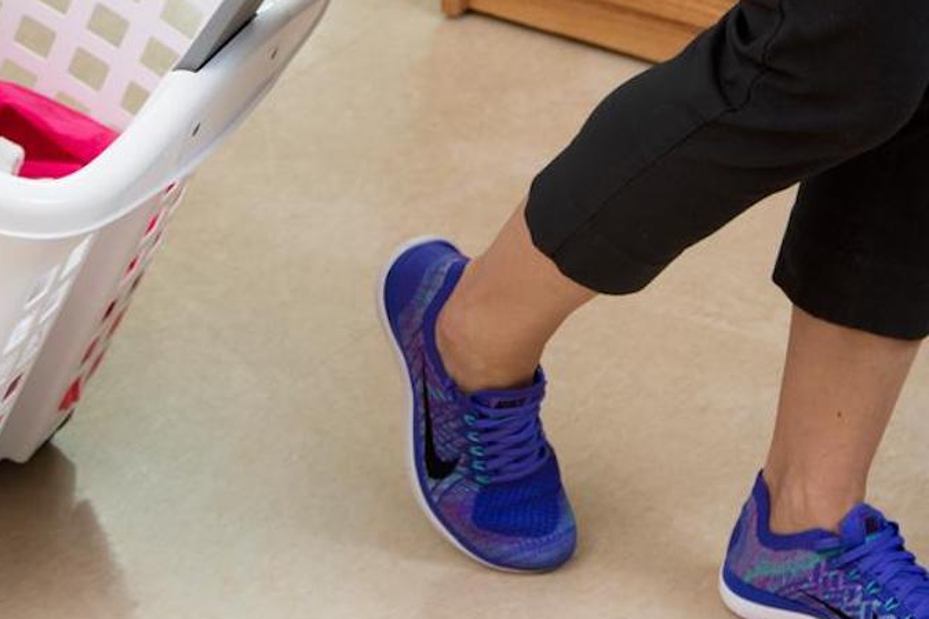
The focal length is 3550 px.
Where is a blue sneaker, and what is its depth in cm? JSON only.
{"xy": [472, 433], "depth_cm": 276.5}
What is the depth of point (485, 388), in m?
2.754
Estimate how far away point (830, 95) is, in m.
2.420
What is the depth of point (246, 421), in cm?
292.4
